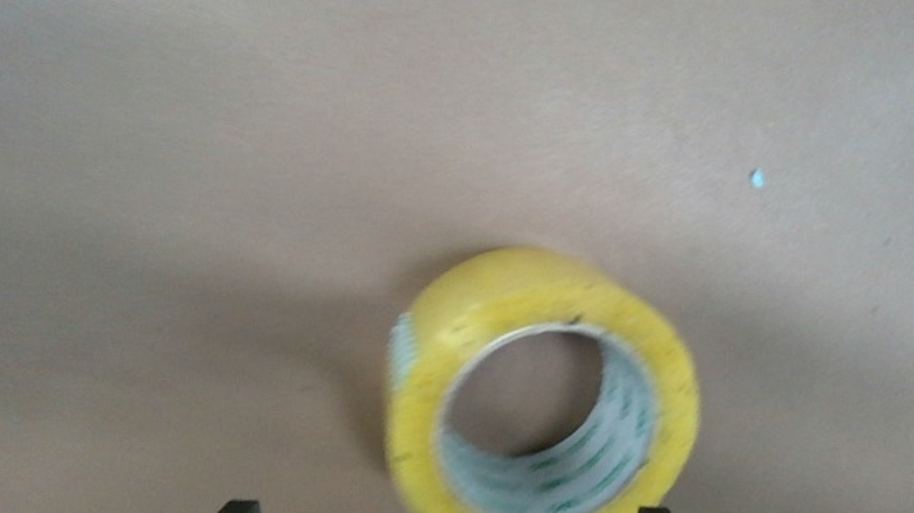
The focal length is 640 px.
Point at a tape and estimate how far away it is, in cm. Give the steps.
Location: (553, 505)
Edges: (388, 406), (697, 406)
Size in pixels = 697 - 388 = 309 px
True size ≈ 10.7 cm
Distance from the camera = focal length · true size / size in pixels = 640 · 10.7 / 309 = 22.2 cm
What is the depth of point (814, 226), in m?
0.263
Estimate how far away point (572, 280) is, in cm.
20.4
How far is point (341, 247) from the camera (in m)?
0.232
